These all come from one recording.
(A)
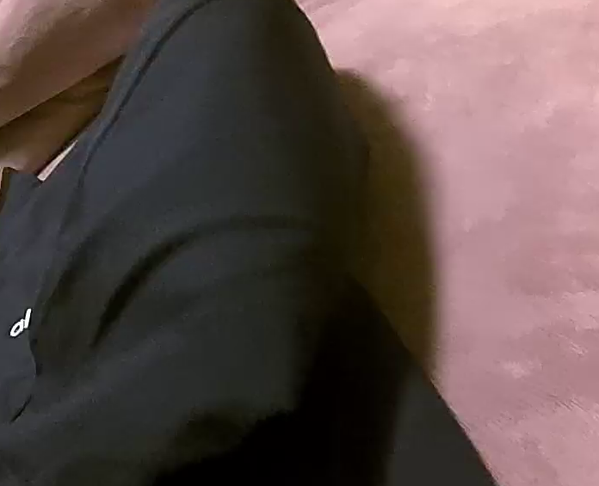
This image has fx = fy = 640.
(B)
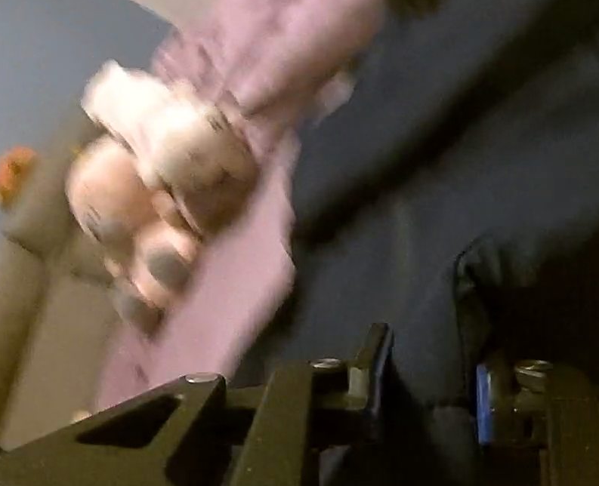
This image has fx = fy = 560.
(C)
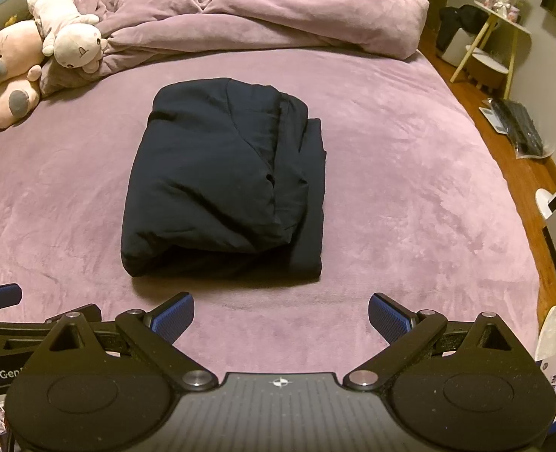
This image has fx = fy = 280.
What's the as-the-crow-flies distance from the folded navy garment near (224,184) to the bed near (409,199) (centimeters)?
Straight line: 28.9 cm.
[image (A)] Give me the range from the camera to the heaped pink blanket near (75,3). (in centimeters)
About 56.8 cm.
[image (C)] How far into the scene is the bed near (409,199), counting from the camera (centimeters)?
It's roughly 41.1 cm from the lens.
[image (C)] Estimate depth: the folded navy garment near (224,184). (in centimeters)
Roughly 29.4 cm from the viewpoint.
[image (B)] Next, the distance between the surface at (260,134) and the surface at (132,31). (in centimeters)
Approximately 193.6 cm.
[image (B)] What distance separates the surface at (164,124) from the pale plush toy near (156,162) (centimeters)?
They're about 7.7 cm apart.
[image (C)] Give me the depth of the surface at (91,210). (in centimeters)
The camera is 41.7 cm from the surface at (91,210).
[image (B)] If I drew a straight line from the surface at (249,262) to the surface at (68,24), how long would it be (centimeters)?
That's roughly 216.1 cm.
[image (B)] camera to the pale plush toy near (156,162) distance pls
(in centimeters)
106.2 cm.
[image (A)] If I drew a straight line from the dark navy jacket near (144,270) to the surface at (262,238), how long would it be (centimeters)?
About 3.5 cm apart.
